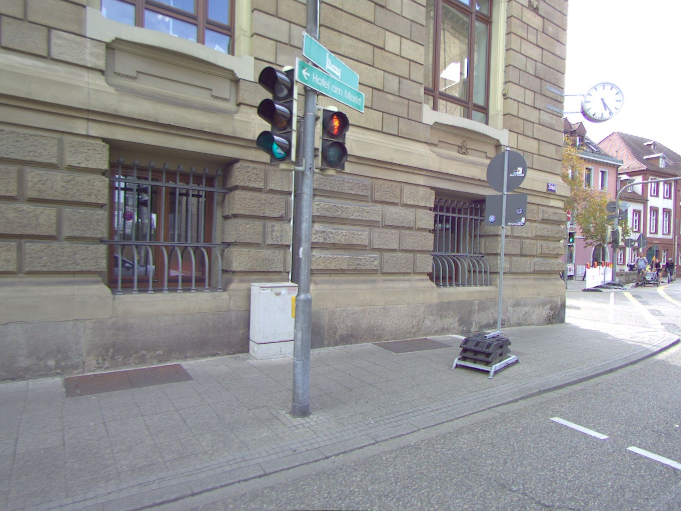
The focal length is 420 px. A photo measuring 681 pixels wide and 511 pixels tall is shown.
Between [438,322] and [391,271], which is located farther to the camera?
[438,322]

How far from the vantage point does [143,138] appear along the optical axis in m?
5.23

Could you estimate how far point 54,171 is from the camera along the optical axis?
4653 millimetres

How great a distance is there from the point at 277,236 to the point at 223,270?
3.05ft

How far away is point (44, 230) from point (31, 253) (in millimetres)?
276

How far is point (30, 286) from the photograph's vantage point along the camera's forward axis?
14.9ft

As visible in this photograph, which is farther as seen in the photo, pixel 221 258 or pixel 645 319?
pixel 645 319

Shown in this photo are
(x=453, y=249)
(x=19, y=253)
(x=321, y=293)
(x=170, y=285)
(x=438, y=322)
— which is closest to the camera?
(x=19, y=253)

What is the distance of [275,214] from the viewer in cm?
629

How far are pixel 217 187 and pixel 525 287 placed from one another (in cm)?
712

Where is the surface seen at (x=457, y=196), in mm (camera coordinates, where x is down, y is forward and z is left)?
(-1269, 9412, -2604)

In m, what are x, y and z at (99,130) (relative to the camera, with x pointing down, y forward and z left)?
(-1.43, 4.93, 2.86)

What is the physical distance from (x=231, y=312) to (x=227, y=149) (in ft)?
7.15

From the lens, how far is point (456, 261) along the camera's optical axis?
847cm

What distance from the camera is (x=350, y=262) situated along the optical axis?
673cm

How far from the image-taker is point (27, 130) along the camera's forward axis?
14.8 ft

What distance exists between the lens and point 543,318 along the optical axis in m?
10.0

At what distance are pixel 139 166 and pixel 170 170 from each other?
408mm

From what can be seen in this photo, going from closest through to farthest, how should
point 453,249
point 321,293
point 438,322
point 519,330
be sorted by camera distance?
point 321,293, point 438,322, point 519,330, point 453,249

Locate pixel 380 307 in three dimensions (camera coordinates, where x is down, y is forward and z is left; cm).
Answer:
(85, 711, -68)

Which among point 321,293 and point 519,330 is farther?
point 519,330

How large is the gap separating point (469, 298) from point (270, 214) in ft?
14.7

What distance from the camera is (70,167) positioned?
4.81 meters
